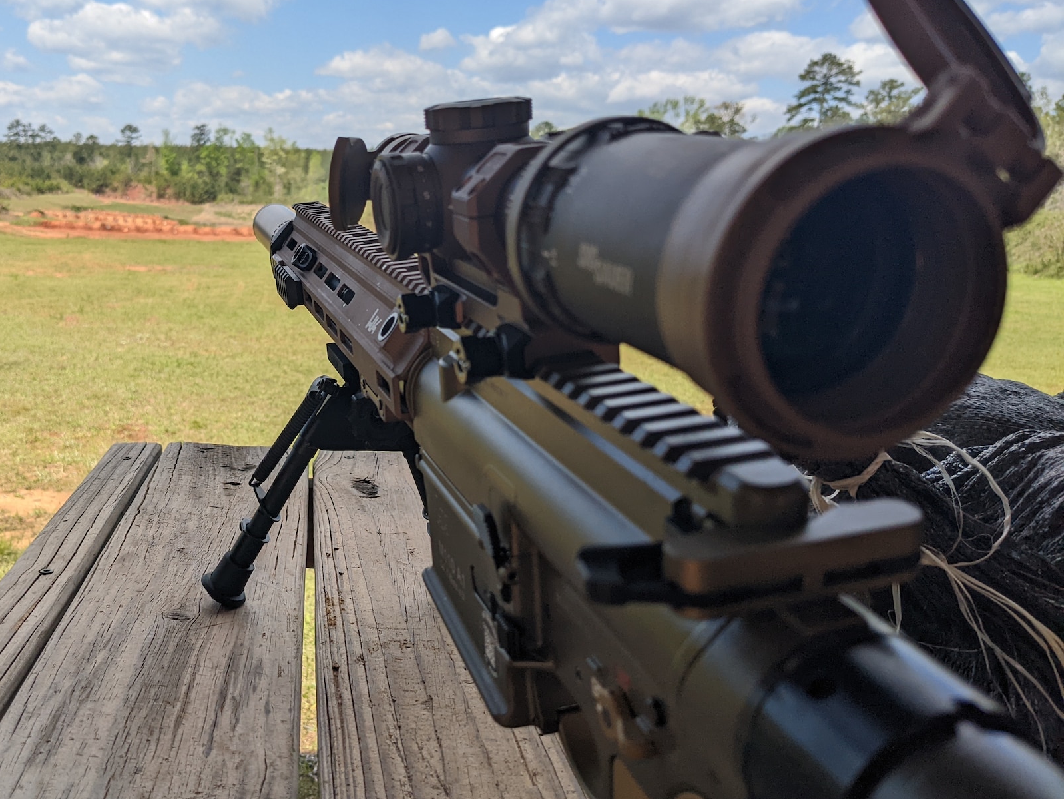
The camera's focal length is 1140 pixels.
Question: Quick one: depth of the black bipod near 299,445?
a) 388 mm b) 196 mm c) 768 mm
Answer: c)

